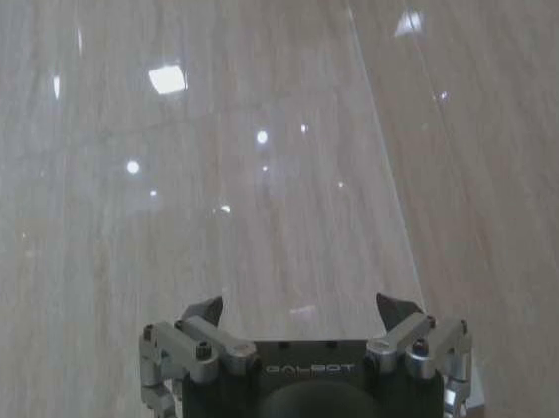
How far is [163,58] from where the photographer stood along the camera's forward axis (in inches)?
34.37

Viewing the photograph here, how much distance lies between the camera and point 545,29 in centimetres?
32.3

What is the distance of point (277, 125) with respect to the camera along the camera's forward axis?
2.697 ft

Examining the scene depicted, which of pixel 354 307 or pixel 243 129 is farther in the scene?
pixel 243 129

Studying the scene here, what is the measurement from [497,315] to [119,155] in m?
0.823

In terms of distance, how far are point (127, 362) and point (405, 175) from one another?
2.164 ft

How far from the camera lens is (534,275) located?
1.235 feet

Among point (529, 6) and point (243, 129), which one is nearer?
point (529, 6)

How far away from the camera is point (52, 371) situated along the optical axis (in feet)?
2.215

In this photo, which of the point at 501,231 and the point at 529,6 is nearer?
the point at 529,6

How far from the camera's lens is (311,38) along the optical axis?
2.902 feet

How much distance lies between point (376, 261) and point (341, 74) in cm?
38.7

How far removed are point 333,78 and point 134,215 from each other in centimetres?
56.2

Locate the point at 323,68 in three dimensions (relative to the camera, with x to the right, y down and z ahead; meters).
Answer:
(0.121, -0.283, 0.860)

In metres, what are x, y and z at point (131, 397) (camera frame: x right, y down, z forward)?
(-0.294, 0.284, 0.650)

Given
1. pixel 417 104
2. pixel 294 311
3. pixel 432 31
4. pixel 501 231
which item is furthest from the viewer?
pixel 294 311

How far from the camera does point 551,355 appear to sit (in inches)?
14.42

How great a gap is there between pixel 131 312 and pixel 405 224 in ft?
2.046

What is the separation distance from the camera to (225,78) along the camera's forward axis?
857 mm

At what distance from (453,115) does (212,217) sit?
0.519 metres

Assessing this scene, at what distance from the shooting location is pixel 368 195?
75.9cm

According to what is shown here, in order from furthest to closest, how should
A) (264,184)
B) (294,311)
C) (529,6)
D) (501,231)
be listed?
(264,184), (294,311), (501,231), (529,6)

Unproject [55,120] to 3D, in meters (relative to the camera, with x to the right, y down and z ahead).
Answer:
(-0.569, -0.169, 0.832)
